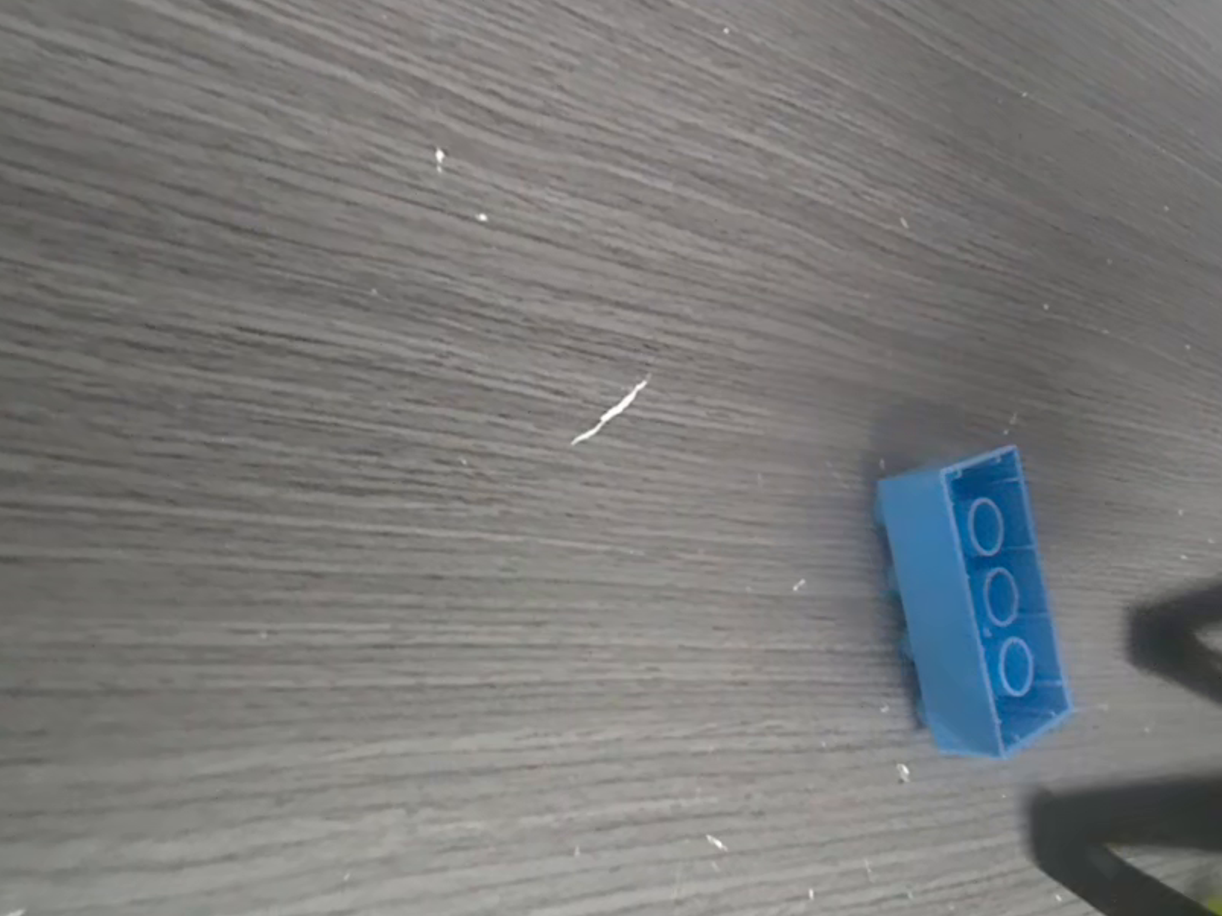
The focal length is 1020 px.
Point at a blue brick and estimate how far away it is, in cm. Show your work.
Position in the image: (956, 513)
Edge pixels: (943, 466), (1007, 754)
Span in the image = √((1007 − 943)² + (754 − 466)²) = 295 px
Physical span ≈ 6.4 cm
Distance = focal length × physical span ÷ span in the image = 1020 × 6.4 ÷ 295 = 22.1 cm
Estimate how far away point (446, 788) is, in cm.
17.7
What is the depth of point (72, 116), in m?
0.154
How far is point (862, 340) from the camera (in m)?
0.255
